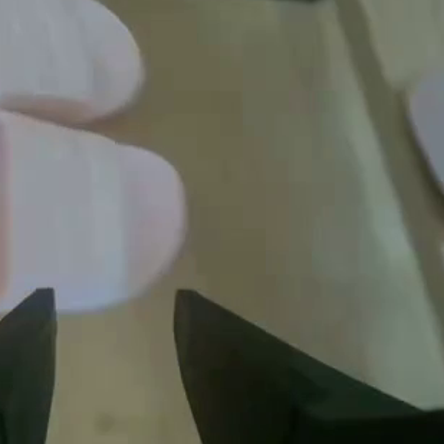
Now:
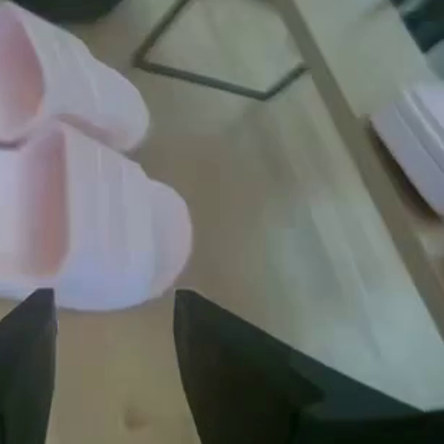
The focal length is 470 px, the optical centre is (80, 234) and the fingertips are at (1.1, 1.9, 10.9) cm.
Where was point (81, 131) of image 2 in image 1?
[30, 117]
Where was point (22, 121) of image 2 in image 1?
out of view
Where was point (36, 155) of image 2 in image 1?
out of view
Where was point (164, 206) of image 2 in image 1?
[148, 183]
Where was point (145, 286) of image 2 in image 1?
[120, 285]
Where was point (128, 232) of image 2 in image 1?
[91, 234]
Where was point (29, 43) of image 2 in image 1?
out of view
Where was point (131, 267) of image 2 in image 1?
[102, 268]
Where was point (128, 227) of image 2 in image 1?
[92, 228]
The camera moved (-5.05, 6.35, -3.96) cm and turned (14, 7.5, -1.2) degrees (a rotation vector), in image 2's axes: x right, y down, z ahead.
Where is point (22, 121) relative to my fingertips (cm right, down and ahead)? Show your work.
Match in image 1: out of view, so can't triangulate
Depth ≈ 28.5 cm
Right of the camera = (x - centre x) · depth / focal length = (22 - 80) · 28.5 / 470 = -3.5 cm
Down from the camera = (y - centre y) · depth / focal length = (121 - 234) · 28.5 / 470 = -6.9 cm
Offset = (right, down, depth) - fingertips = (-3.5, -6.9, 28.5) - (1.1, 1.9, 10.9) = (-4.6, -8.8, 17.6) cm
Is that point where the fingertips would close? no
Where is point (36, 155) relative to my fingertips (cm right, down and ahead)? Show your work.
Match in image 1: out of view, so can't triangulate
Depth ≈ 27.6 cm
Right of the camera = (x - centre x) · depth / focal length = (36 - 80) · 27.6 / 470 = -2.6 cm
Down from the camera = (y - centre y) · depth / focal length = (155 - 234) · 27.6 / 470 = -4.6 cm
Offset = (right, down, depth) - fingertips = (-2.6, -4.6, 27.6) - (1.1, 1.9, 10.9) = (-3.7, -6.5, 16.7) cm
Is that point where the fingertips would close? no
